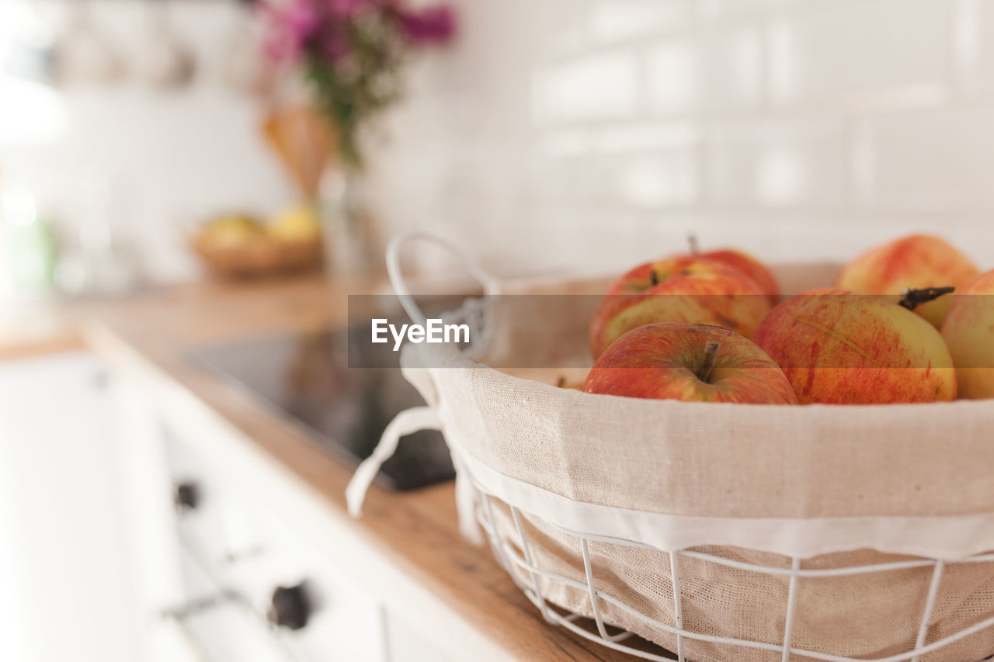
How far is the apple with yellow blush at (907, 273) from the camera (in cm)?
45.3
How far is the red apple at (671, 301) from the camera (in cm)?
41.0
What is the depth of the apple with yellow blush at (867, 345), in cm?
32.7
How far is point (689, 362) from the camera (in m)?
0.312
